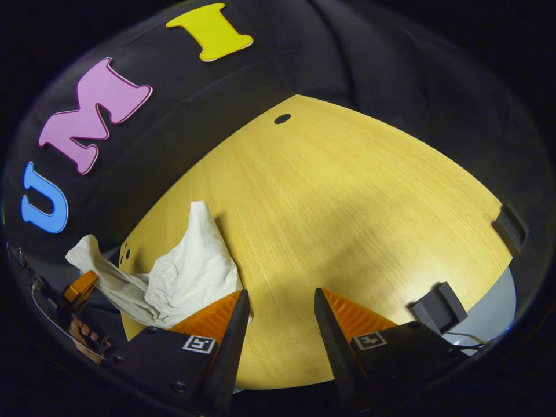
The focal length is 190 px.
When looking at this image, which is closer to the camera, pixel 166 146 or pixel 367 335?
pixel 367 335

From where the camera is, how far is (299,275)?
254 millimetres

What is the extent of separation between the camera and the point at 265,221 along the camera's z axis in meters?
0.339

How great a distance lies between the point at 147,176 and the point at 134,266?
0.398m

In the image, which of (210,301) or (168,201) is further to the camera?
(168,201)

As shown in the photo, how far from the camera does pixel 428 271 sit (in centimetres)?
16.5

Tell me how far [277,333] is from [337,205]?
245 millimetres

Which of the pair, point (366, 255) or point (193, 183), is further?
point (193, 183)

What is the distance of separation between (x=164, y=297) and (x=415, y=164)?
59.7 cm

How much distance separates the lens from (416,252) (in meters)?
0.188

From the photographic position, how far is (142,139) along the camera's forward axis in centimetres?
41.1

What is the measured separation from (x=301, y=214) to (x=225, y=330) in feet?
0.812

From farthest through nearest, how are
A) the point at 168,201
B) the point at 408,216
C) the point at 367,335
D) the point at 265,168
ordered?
the point at 168,201
the point at 265,168
the point at 408,216
the point at 367,335

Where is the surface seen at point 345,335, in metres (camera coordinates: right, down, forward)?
(0.036, 0.076, 0.072)

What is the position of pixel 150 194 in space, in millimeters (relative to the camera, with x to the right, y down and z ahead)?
(-487, -65, 590)

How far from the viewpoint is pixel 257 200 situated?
378 mm

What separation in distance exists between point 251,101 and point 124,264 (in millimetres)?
931

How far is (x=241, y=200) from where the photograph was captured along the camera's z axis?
1.329ft

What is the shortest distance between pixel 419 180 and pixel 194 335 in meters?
0.340

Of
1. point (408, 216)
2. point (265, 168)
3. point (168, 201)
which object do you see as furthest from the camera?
point (168, 201)

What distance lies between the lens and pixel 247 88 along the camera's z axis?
48.4 cm

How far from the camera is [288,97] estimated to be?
1.942 ft

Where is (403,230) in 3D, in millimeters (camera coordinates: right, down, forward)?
(173, 33, 212)
